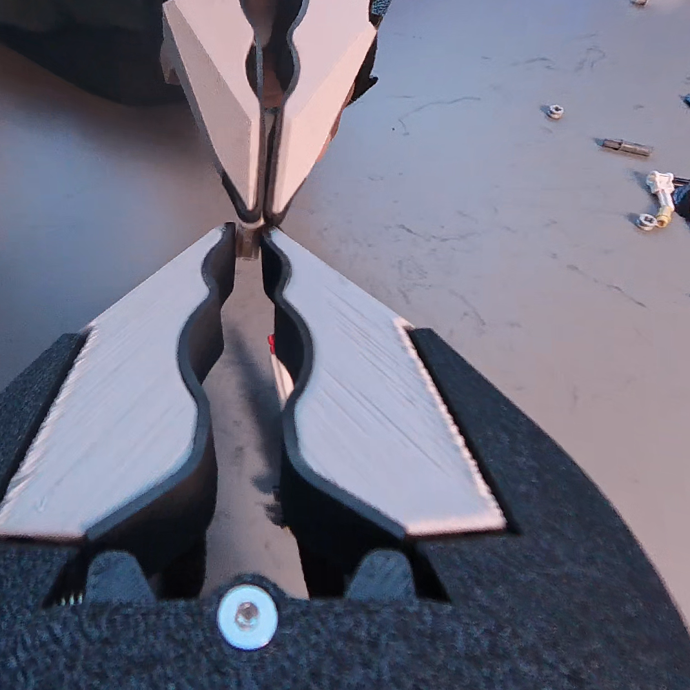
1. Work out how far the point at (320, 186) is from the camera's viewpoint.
25.0 cm
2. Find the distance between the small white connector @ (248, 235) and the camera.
14.2 cm
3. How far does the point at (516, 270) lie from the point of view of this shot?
24.5 cm
